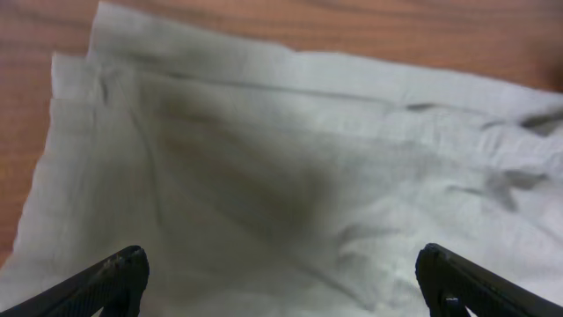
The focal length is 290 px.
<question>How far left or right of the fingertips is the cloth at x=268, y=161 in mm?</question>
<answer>left 9 millimetres</answer>
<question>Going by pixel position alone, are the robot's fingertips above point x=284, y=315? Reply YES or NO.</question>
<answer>YES</answer>
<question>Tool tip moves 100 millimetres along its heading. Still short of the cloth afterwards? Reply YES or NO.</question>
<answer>NO</answer>
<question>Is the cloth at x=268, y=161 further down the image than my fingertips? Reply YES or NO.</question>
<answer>NO</answer>
